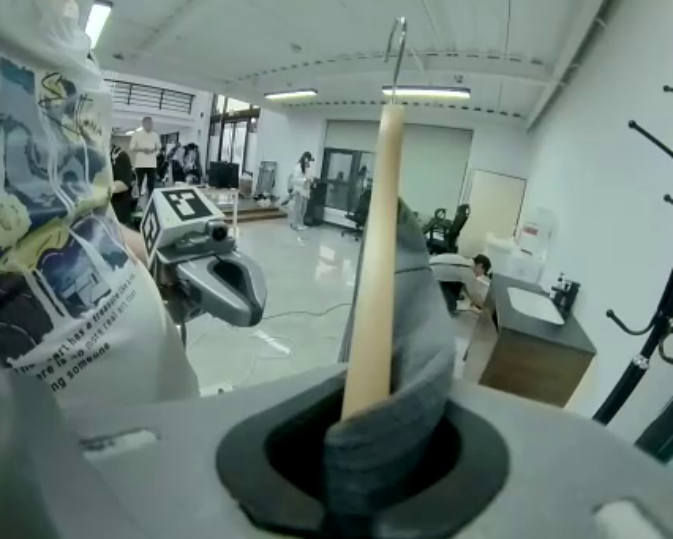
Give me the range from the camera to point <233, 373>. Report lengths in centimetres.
~146.3 centimetres
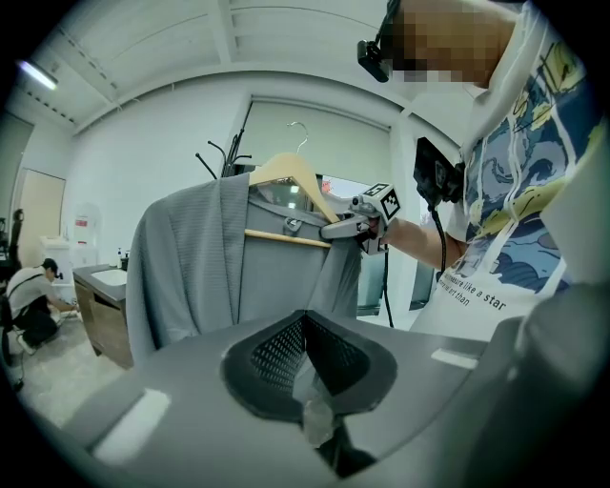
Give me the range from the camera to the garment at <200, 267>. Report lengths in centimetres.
~19.5 centimetres
